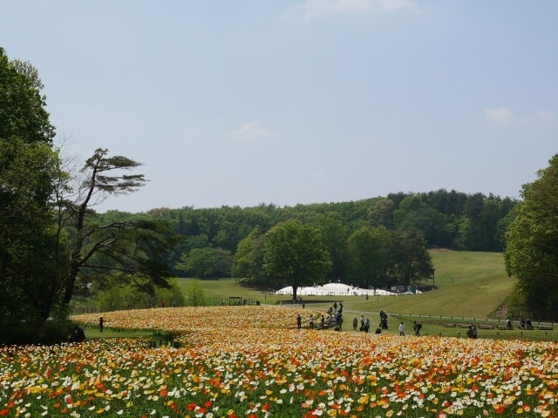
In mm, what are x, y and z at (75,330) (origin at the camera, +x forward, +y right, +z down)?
(30734, -11561, 6907)

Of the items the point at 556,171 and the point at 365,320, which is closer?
the point at 365,320

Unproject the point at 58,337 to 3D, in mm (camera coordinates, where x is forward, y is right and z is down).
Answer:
(28938, -11771, 6876)

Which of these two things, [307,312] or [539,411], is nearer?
[539,411]

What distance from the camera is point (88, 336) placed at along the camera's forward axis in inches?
1379

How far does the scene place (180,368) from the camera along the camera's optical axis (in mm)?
13289

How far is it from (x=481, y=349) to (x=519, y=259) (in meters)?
43.8

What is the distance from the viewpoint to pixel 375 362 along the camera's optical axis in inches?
522

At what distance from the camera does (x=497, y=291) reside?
64938mm

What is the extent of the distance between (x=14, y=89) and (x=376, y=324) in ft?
113

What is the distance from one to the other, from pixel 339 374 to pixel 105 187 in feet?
103

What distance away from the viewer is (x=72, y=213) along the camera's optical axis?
1459 inches

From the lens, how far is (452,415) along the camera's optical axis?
8.43 meters

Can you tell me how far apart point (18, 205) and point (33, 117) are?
9.20 metres

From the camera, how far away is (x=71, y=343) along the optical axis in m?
26.2

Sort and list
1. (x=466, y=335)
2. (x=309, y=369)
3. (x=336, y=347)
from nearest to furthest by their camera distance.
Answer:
(x=309, y=369), (x=336, y=347), (x=466, y=335)

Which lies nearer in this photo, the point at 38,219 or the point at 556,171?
the point at 38,219

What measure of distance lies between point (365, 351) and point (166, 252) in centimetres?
2446

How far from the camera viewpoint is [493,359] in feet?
44.4

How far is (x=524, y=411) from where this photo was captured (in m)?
8.30

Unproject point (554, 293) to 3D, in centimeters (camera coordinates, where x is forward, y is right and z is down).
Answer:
(5600, 2846, 871)

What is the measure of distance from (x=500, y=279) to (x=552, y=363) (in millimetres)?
64263

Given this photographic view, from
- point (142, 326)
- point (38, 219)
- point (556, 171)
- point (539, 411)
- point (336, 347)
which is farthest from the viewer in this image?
point (556, 171)
